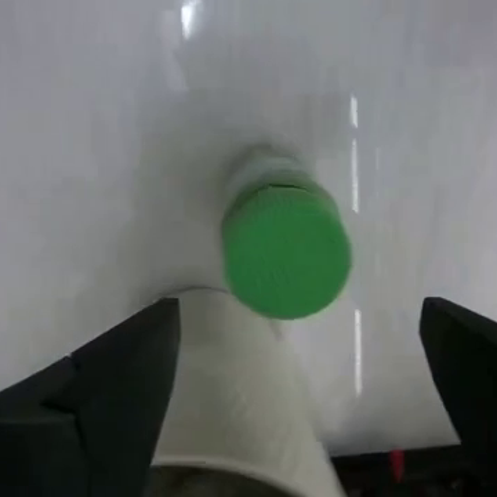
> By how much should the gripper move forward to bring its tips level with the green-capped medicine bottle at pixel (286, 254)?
approx. 41 millimeters
